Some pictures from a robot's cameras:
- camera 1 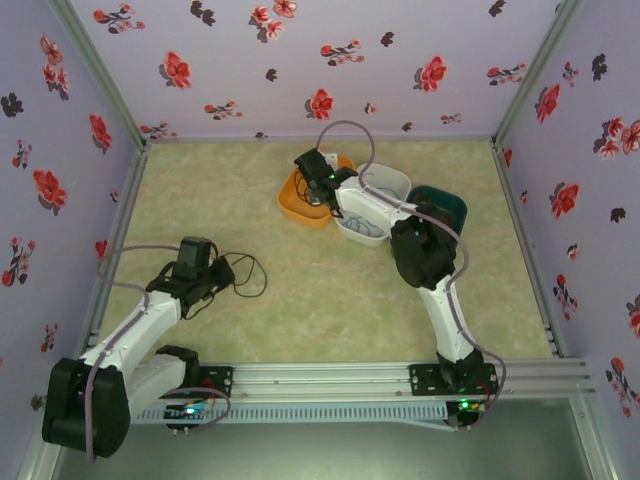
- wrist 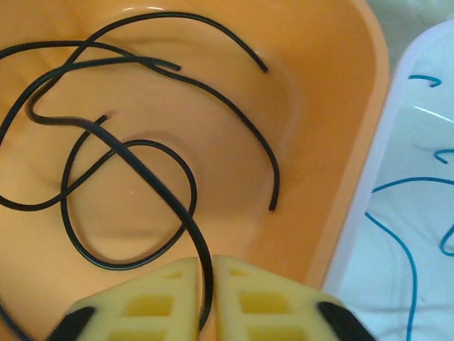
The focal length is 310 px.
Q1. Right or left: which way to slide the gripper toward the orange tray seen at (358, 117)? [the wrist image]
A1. Right.

